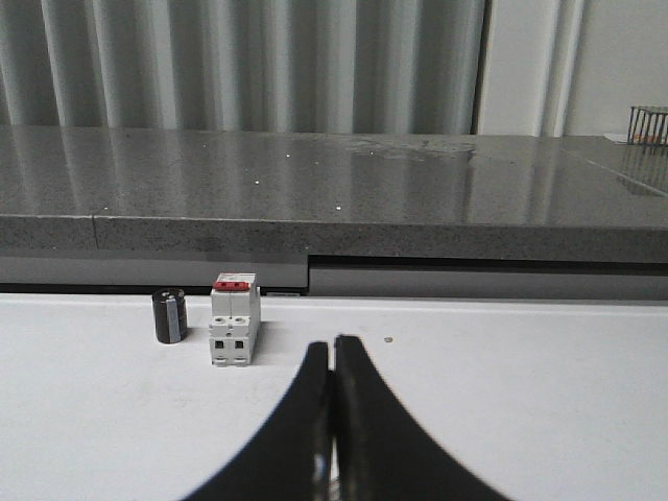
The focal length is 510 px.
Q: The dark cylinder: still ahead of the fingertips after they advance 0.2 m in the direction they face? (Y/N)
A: Y
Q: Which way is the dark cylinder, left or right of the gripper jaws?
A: left
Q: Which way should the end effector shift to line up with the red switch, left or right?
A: left
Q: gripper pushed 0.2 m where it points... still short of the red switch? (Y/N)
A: Y
